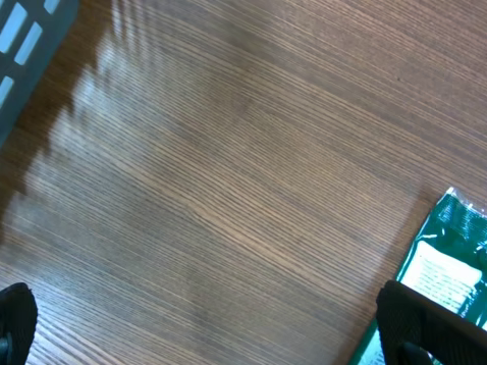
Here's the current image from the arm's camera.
hand lateral shift for the green package (inches; positive means right) ... 7.9
the green package ahead of fingertips along the tool axis (inches) ... 5.0
